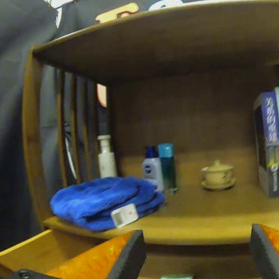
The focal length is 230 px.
In this image, the depth of point 204,117 is roughly 63.8 cm.
Between point 104,63 and point 271,166, the more distant from the lens is point 104,63.
Point 104,63 lies at a distance from point 268,131 of about 42.9 cm.
The distance from the camera to point 229,105 minus the distance to point 193,208 comes out to 17.8 cm.
In this image, the depth of point 108,92 is roughly 73.5 cm.
